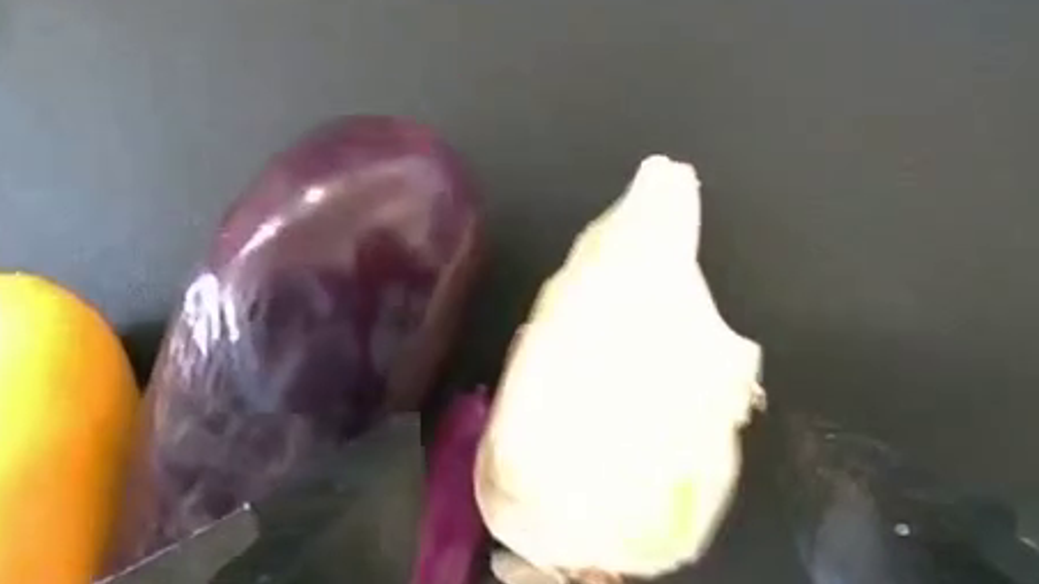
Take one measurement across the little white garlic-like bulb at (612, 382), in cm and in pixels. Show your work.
Physical span ≈ 3.4 cm
Endpoints: (512, 347), (741, 429)
Span in the image = √((741 − 512)² + (429 − 347)²) = 243 px
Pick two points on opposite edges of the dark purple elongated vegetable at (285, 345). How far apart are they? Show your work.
Physical span ≈ 3.6 cm
Endpoints: (185, 295), (413, 409)
Span in the image = √((413 − 185)² + (409 − 295)²) = 255 px
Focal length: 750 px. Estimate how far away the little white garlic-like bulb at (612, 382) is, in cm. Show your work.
Depth = focal length × physical span / span in the image = 750 × 3.4 / 243 = 10.5 cm
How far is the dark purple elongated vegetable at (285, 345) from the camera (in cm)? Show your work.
Depth = focal length × physical span / span in the image = 750 × 3.6 / 255 = 10.6 cm
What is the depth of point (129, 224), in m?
0.149
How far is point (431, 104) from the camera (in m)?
0.135
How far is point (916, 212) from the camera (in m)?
0.121
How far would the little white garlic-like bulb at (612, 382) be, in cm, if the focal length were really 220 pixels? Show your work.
Depth = focal length × physical span / span in the image = 220 × 3.4 / 243 = 3.1 cm
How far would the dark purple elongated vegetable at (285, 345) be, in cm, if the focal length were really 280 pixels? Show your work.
Depth = focal length × physical span / span in the image = 280 × 3.6 / 255 = 4.0 cm
